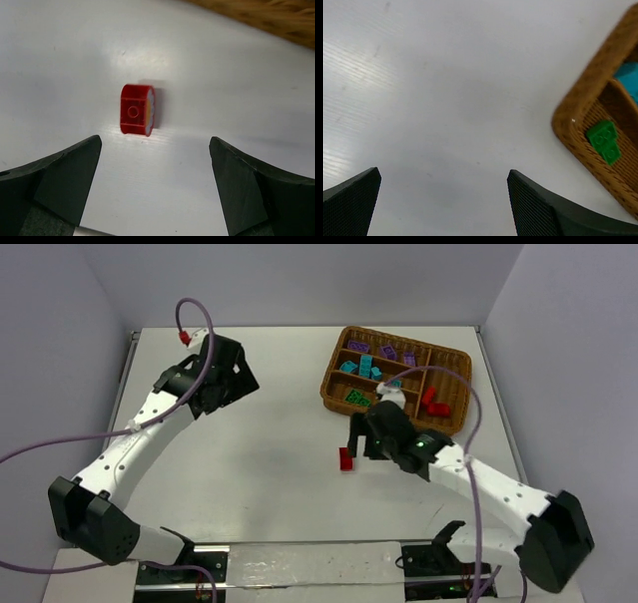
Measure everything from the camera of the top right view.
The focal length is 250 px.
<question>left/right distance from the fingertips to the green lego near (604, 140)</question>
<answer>247 mm to the right</answer>
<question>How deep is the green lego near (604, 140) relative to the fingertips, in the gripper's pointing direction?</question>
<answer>175 mm</answer>
